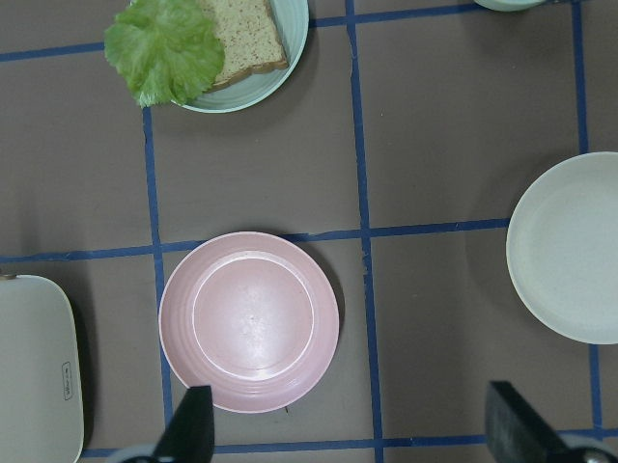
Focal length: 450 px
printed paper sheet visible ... no
